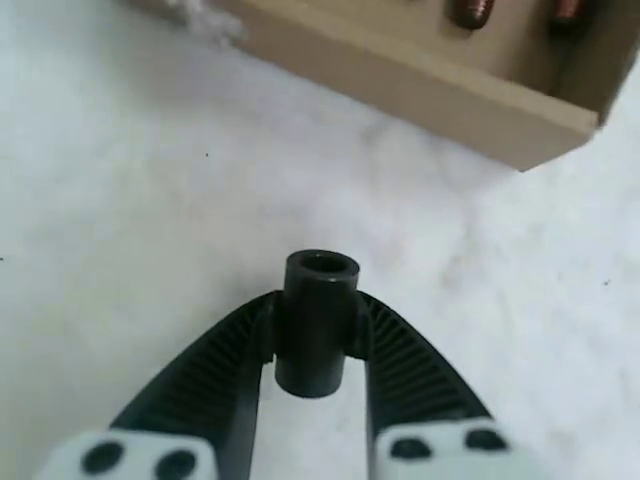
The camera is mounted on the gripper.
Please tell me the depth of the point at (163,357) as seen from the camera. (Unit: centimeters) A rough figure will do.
14 cm
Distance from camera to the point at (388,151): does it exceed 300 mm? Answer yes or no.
no
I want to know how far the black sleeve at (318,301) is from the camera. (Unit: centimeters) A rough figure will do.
11 cm
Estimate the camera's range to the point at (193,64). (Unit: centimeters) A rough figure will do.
14 cm
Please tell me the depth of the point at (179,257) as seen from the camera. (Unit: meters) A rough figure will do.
0.14 m
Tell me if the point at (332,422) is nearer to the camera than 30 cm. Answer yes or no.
yes
